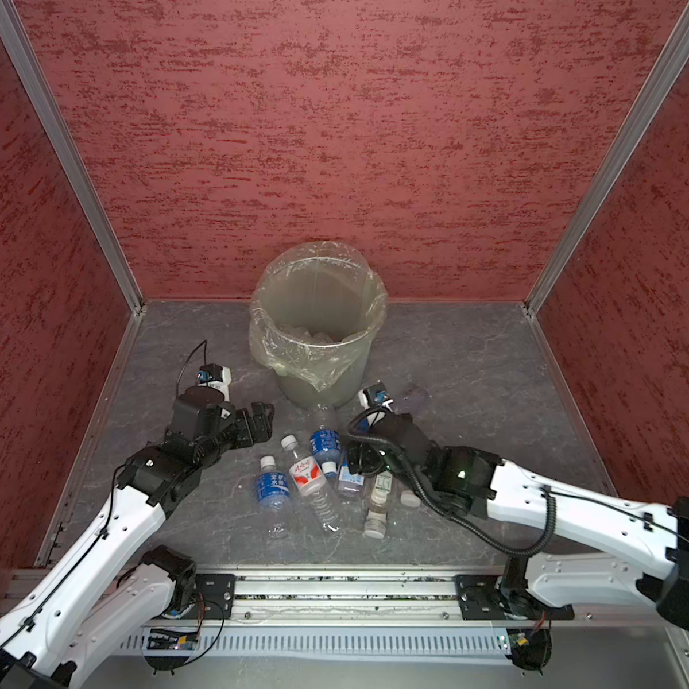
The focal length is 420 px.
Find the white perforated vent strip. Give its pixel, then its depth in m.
(210, 644), 0.712 m
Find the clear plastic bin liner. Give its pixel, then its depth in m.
(314, 304), 1.024 m
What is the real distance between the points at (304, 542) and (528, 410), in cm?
62.1
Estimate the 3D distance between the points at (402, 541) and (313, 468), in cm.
22.6
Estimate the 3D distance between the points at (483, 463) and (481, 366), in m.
0.607
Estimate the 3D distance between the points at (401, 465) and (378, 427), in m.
0.059
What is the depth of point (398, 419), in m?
0.576
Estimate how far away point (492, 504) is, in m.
0.509
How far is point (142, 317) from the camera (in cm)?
123.0
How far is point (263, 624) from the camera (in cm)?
73.6
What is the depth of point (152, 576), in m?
0.631
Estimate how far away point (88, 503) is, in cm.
87.2
